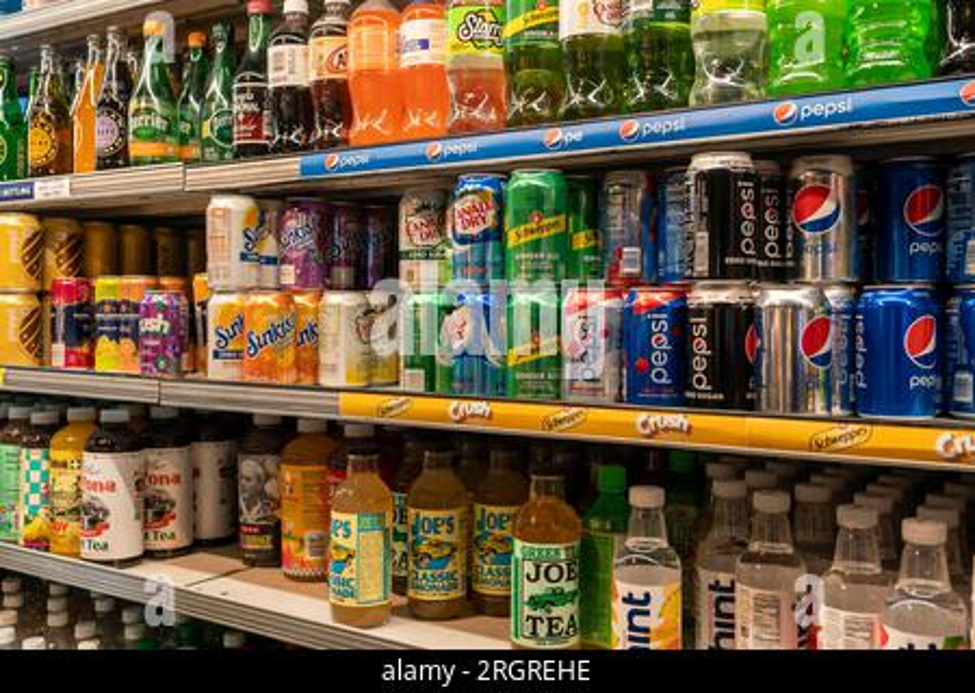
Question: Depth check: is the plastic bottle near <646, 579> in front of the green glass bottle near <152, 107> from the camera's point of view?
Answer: Yep

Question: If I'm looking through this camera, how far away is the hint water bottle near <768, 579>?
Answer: 57 in from the camera.

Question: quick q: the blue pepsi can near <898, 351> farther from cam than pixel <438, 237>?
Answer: Nope

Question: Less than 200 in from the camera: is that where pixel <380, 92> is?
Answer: Yep

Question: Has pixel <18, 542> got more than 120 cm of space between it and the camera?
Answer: Yep

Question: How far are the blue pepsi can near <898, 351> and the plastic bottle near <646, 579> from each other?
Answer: My estimate is 14 in.

